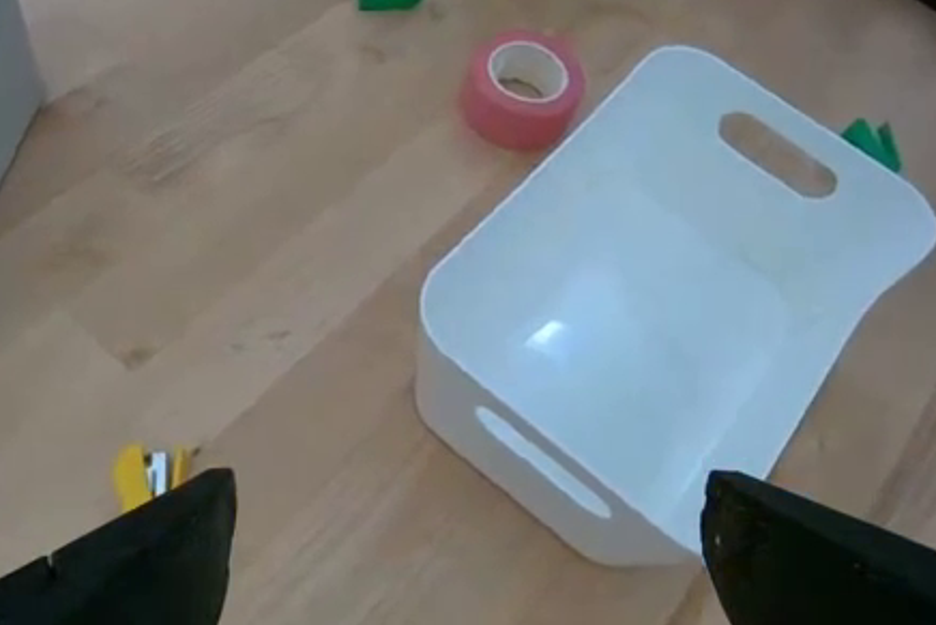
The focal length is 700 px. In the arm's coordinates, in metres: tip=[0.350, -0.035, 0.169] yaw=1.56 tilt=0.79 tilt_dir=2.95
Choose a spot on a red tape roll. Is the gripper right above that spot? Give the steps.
Red tape roll: pixel (518, 119)
Spot straight below the gripper: (345, 606)
Error right in the picture ≈ 0.078 m
Error up in the picture ≈ 0.236 m
Picture right, in the arm's axes = (cos(yaw), sin(yaw)) = (cos(1.56), sin(1.56)) = (0.011, 1.000)
Picture up, in the arm's axes = (-sin(yaw), cos(yaw)) = (-1.000, 0.011)
Move = error right × picture right + error up × picture up = 0.078 × (0.011, 1.000) + 0.236 × (-1.000, 0.011) = (-0.235, 0.081) m
Goal = tip + move = (0.350, -0.035) + (-0.235, 0.081) = (0.115, 0.046) m
Distance to move = √((-0.235)² + 0.081²) = 0.249 m
Lined up (within 0.02 m)? 0.249 ≥ 0.02, so no
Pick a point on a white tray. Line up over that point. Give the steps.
White tray: pixel (647, 301)
Spot straight below the gripper: (345, 606)
Error right in the picture ≈ 0.142 m
Error up in the picture ≈ 0.144 m
Picture right, in the arm's axes = (cos(yaw), sin(yaw)) = (cos(1.56), sin(1.56)) = (0.011, 1.000)
Picture up, in the arm's axes = (-sin(yaw), cos(yaw)) = (-1.000, 0.011)
Move = error right × picture right + error up × picture up = 0.142 × (0.011, 1.000) + 0.144 × (-1.000, 0.011) = (-0.142, 0.144) m
Goal = tip + move = (0.350, -0.035) + (-0.142, 0.144) = (0.208, 0.109) m
Distance to move = √((-0.142)² + 0.144²) = 0.202 m
Lined up before moving (within 0.02 m)? 0.202 ≥ 0.02, so no
